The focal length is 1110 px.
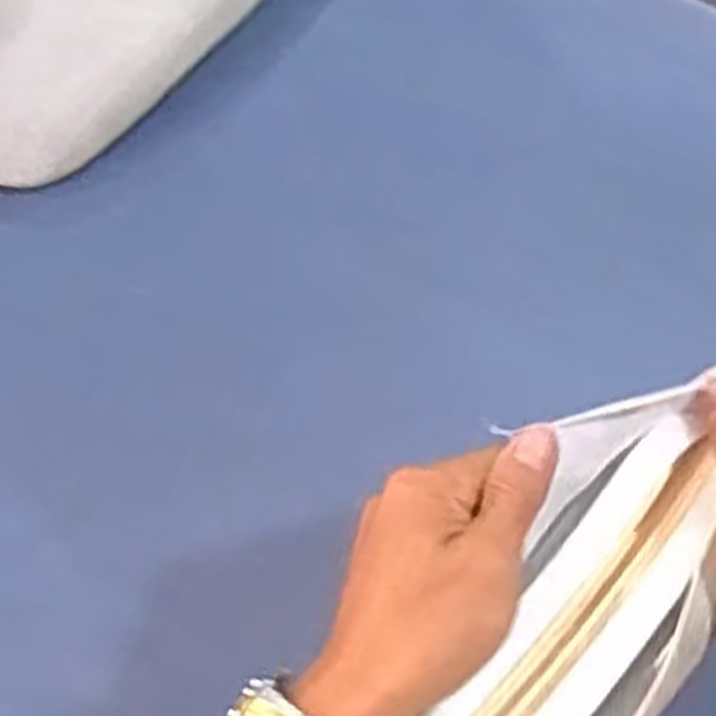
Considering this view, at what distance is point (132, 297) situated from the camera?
0.748m

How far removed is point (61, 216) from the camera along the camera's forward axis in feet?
2.475

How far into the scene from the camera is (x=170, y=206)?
2.527 ft

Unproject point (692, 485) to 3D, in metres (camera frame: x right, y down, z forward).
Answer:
(0.137, 0.052, 0.477)

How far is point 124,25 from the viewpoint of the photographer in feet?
2.509

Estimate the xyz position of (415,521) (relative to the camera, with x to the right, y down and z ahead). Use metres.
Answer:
(0.020, 0.060, 0.417)

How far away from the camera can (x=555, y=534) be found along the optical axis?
480mm

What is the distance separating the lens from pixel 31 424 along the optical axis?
71.7 cm

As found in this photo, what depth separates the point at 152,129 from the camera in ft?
2.573

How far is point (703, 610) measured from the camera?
0.447 metres

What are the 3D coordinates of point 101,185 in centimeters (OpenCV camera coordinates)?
(-18.2, -12.2, 76.8)

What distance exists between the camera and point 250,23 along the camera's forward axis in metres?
0.813
